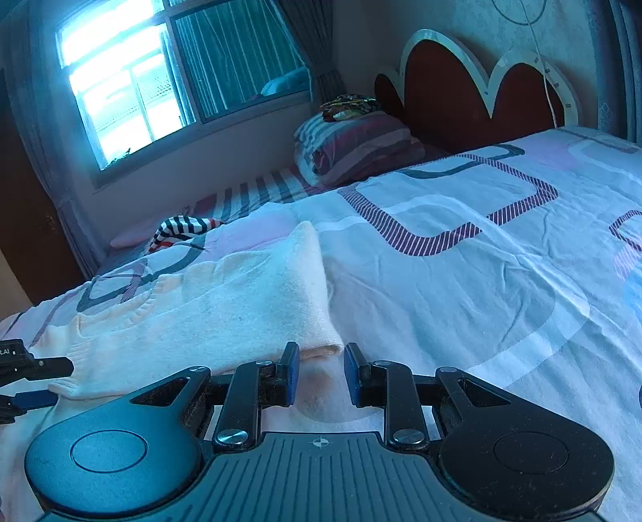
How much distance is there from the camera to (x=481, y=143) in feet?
3.278

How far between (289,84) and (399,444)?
2158mm

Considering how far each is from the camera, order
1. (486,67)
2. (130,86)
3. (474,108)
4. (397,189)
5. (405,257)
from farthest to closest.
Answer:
(130,86) > (474,108) > (486,67) > (397,189) > (405,257)

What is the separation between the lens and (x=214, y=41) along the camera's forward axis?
1.413 metres

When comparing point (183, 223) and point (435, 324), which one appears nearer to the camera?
point (435, 324)

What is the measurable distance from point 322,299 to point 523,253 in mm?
177

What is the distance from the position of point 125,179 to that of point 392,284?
6.658 feet

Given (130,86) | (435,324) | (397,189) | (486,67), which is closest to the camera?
(435,324)

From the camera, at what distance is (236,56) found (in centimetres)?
151.6

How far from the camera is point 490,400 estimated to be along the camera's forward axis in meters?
0.068

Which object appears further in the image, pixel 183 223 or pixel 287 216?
pixel 183 223

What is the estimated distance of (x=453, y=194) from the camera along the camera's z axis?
33.5cm

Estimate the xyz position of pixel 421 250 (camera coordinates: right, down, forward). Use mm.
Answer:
(90, -25, 258)

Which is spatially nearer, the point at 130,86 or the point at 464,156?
the point at 464,156

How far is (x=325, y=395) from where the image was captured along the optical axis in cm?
16.3

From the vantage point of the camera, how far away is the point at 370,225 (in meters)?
0.318

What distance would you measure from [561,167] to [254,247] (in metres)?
0.481

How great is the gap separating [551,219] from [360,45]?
1.922 meters

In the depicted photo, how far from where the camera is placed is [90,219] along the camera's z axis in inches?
63.35

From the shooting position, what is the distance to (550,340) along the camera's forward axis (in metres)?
0.146

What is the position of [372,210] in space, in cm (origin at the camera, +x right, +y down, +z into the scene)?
(6.1, -8.0, 34.5)

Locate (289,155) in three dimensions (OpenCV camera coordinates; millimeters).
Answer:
(-200, -786, 1813)

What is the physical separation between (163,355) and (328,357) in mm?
143
